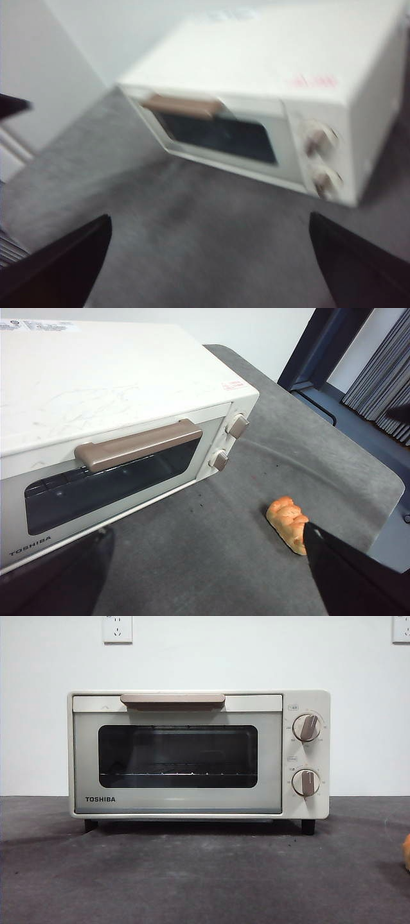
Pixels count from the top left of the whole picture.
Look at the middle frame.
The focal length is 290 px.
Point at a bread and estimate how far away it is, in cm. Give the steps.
Pixel: (289, 523)
Opposite edges: (279, 536), (305, 516)
Size in pixels = √((305 − 279)² + (536 − 516)²) = 33 px
True size ≈ 5.8 cm
Distance = focal length × true size ÷ size in pixels = 290 × 5.8 ÷ 33 = 51.0 cm
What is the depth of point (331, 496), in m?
0.666
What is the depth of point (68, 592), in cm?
8.8
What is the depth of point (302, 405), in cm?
97.7
